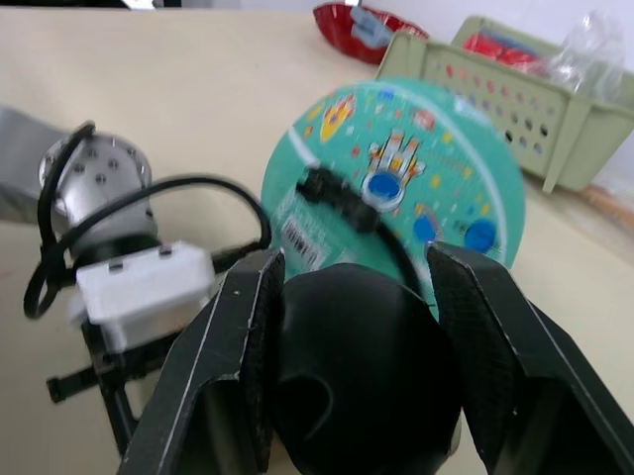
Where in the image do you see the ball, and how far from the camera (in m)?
(396,188), 0.196 m

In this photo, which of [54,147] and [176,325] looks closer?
[176,325]

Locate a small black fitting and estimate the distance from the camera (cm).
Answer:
(322, 186), 19.0 cm

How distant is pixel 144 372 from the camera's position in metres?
0.175

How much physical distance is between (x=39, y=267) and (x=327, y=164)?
150 millimetres

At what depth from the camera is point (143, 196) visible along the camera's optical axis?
18.4cm

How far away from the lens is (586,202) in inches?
18.79

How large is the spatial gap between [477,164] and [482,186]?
0.038 ft

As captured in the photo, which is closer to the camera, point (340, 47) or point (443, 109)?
point (443, 109)

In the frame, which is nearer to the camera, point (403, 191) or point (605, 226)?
point (403, 191)

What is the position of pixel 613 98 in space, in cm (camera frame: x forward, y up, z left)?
(46.2, 16.7, -36.1)

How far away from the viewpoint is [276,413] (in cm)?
6.9

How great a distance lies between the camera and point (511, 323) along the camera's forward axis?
62 millimetres

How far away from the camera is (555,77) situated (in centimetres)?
49.7

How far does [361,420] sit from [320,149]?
163 mm

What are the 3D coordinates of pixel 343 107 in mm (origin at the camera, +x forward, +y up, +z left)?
(215, 72, -15)

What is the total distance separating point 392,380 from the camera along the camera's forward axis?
2.77 inches

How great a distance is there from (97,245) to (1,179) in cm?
5.9

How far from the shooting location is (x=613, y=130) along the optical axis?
40.7 cm
